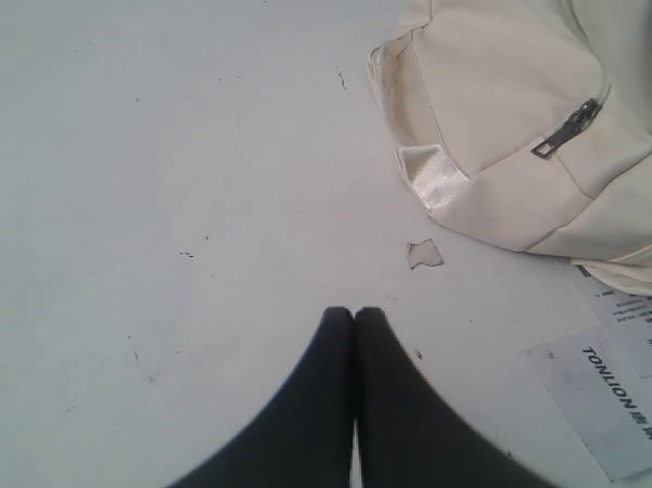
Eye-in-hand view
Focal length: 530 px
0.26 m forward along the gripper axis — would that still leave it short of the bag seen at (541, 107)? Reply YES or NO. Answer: NO.
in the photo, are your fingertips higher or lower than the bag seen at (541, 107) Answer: In the photo, the fingertips appear lower than the bag seen at (541, 107).
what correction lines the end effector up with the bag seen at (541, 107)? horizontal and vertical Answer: Depth aside, aligning with the bag seen at (541, 107) needs a move of 0.110 m right and 0.015 m up.
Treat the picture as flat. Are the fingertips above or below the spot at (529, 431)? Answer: In the picture, the fingertips are above the spot at (529, 431).
